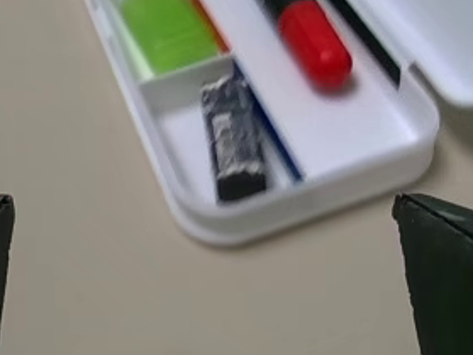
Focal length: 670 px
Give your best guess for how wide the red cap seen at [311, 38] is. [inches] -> I'd put it at 0.6 in.
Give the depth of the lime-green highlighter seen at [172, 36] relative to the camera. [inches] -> About 9.7 in.
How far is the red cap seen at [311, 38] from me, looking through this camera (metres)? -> Somewhere near 0.231 m.
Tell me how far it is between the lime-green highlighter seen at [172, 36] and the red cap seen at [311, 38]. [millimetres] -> Just about 50 mm.
